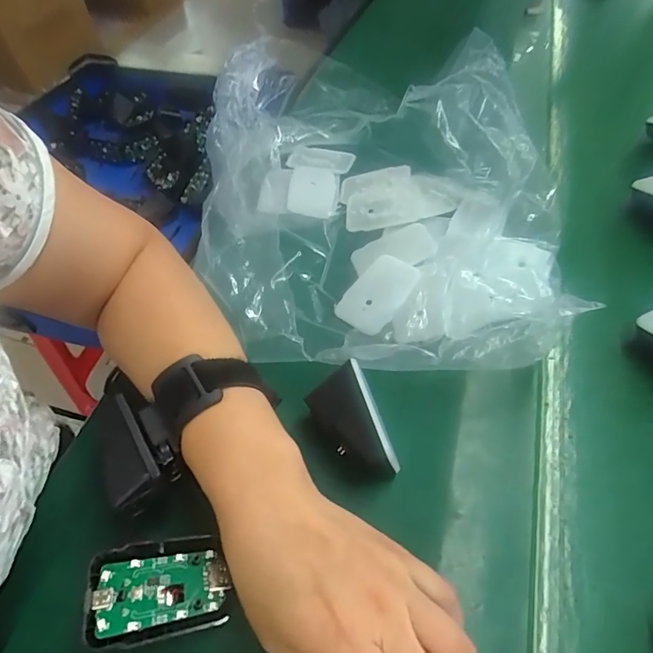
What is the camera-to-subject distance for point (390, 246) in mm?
382

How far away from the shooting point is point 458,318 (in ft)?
0.956

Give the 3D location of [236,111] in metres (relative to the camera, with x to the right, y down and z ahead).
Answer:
(-0.060, -0.144, 0.304)

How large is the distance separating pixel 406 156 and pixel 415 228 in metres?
0.115

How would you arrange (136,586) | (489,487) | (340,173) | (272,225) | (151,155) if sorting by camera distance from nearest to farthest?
(136,586) → (489,487) → (272,225) → (340,173) → (151,155)

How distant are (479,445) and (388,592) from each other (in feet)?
0.402

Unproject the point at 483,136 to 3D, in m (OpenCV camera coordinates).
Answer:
(0.117, -0.140, 0.336)

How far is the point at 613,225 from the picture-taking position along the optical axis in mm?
419

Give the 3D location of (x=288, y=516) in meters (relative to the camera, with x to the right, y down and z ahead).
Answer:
(-0.018, 0.090, 0.215)

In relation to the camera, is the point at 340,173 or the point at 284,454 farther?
the point at 340,173

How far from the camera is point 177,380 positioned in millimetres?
251

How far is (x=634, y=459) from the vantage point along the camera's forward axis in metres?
0.289

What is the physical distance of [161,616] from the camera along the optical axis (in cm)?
22.4

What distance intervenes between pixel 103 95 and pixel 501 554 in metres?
0.944

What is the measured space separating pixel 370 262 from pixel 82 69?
80.1 cm

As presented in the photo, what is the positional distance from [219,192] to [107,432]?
7.04 inches

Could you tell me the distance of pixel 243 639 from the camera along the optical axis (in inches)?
9.79

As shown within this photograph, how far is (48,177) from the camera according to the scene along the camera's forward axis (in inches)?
8.64

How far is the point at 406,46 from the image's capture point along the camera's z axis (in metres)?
0.759

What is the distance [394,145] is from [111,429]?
0.359m

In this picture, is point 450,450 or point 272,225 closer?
point 450,450

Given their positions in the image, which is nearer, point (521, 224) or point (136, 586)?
point (136, 586)

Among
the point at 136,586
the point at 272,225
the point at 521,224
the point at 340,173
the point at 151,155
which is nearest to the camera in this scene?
the point at 136,586
